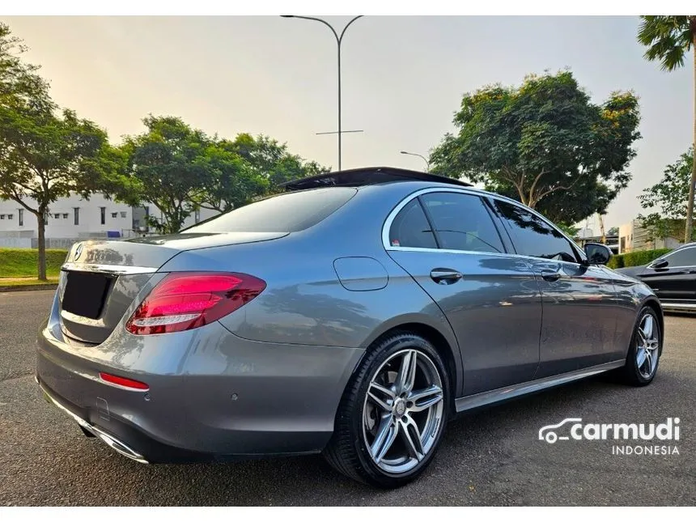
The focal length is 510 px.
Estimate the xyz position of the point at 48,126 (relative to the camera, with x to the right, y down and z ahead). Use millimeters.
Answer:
(-10207, -4585, 17500)

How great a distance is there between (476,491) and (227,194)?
87.8ft

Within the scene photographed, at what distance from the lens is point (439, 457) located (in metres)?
2.75

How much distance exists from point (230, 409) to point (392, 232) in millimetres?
1187

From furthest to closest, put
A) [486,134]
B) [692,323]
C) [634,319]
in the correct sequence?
[486,134], [692,323], [634,319]

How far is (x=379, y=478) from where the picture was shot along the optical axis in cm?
231

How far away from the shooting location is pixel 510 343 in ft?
9.75

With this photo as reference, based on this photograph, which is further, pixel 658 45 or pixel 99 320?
pixel 658 45

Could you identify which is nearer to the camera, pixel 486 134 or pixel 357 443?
pixel 357 443

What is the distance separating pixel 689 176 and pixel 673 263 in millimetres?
14199

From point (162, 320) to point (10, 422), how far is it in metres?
2.11

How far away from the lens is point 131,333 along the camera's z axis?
77.2 inches

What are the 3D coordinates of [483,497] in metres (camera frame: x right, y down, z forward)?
(0.62, 1.07, 2.33)

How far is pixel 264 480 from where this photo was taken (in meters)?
2.46

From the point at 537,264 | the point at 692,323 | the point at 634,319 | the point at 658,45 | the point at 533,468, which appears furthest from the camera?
the point at 658,45

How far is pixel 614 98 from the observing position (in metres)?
22.1

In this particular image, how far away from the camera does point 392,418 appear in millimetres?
2412

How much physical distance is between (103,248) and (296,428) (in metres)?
1.18

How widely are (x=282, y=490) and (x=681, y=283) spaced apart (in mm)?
9082

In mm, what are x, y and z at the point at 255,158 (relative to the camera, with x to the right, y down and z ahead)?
(-6461, -7167, 35750)

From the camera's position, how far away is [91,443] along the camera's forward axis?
113 inches

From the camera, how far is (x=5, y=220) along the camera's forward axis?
54.0 meters

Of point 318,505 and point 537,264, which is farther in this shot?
point 537,264
